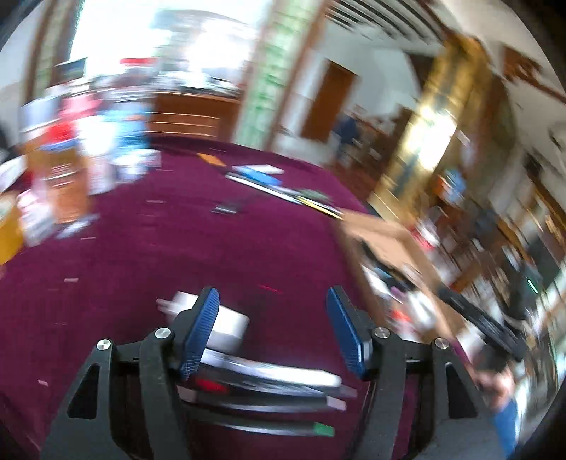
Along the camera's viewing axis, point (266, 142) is 1303mm out.
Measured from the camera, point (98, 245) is 214mm away.
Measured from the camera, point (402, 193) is 1883mm away.
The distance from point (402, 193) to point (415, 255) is 1820mm.
